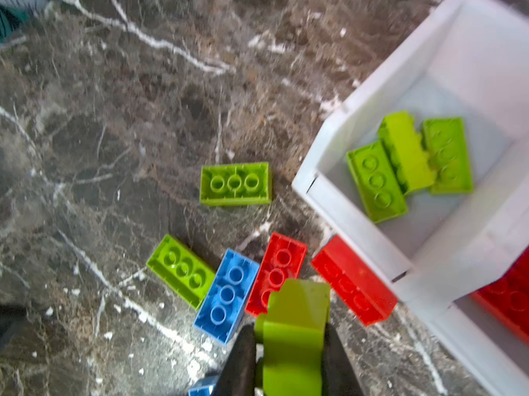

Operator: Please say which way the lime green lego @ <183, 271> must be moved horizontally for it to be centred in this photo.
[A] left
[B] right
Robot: B
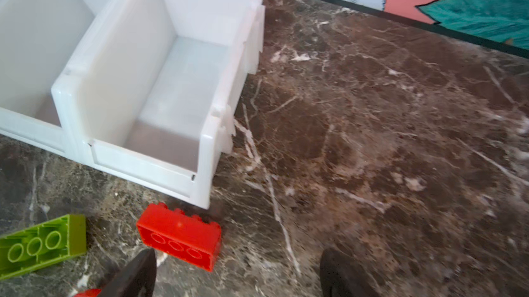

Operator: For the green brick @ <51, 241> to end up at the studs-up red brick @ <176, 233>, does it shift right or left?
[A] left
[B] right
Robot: B
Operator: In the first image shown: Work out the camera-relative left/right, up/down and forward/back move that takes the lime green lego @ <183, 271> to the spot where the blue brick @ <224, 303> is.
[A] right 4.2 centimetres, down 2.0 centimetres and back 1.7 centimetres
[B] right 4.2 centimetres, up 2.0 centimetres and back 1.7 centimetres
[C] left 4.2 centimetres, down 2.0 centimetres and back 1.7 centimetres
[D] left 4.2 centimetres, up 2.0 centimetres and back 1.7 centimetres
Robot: A
